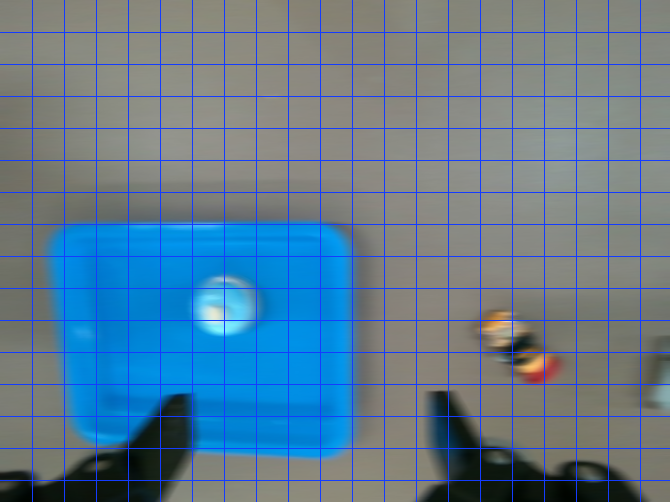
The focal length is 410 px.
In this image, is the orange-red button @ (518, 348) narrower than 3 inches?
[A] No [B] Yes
[B] Yes
